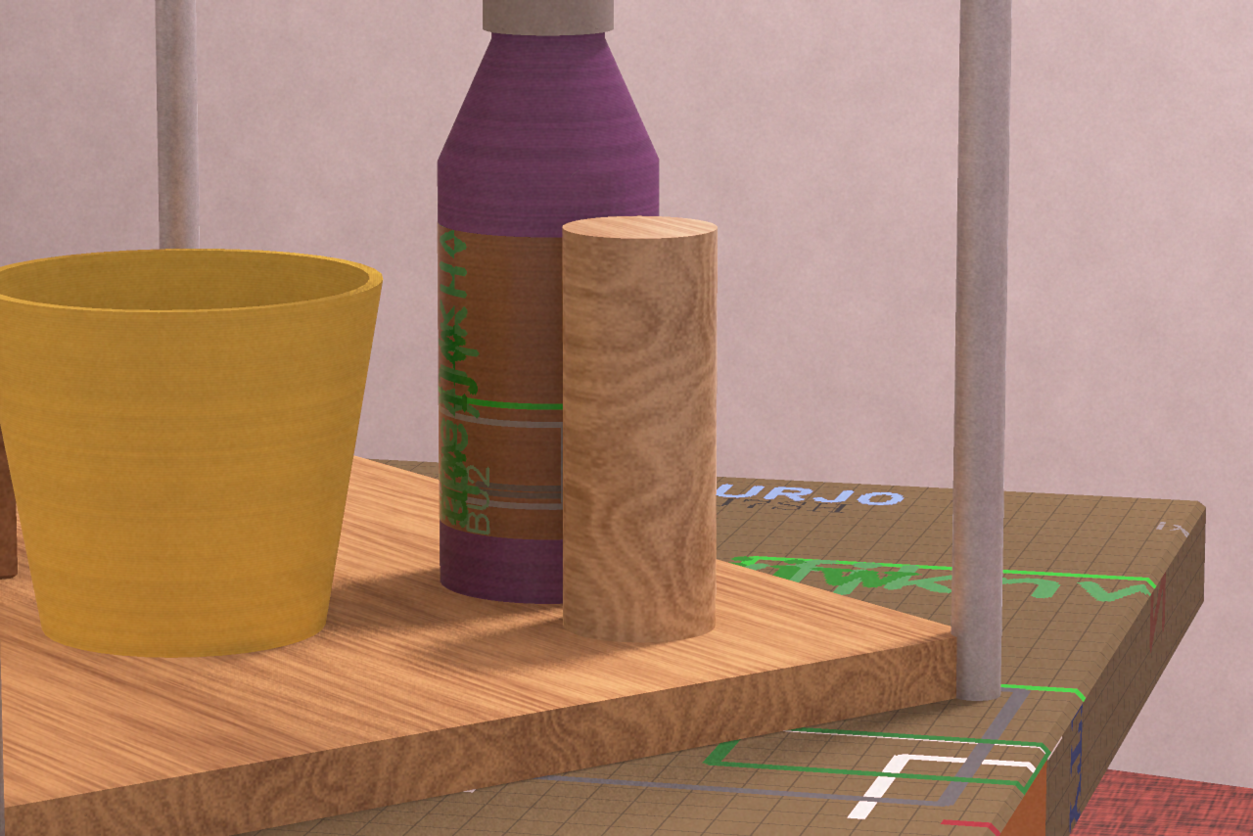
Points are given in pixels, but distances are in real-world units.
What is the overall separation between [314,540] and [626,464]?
0.231ft

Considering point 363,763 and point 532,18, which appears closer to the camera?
point 363,763

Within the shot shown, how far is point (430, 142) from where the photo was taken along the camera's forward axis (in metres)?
3.61

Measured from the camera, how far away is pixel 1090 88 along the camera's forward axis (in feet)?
10.96

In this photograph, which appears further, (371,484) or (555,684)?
(371,484)

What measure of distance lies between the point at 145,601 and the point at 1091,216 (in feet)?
7.88

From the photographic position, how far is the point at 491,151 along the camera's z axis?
41.13 inches

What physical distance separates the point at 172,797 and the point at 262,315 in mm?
123

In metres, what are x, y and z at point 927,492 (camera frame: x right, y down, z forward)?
(0.081, 0.020, 1.252)

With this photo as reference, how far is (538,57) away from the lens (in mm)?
1046

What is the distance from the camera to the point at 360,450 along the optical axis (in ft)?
12.10

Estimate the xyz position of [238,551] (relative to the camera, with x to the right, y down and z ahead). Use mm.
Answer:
(-84, 29, 1002)

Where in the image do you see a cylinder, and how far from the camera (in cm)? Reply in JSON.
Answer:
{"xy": [639, 428], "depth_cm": 101.2}

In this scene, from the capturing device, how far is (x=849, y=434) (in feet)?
11.41

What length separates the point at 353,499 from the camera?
1.17 meters

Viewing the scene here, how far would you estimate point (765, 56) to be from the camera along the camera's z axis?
11.354 ft

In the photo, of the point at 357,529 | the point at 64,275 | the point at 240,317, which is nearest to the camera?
the point at 240,317

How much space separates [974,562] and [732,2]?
246.9 cm
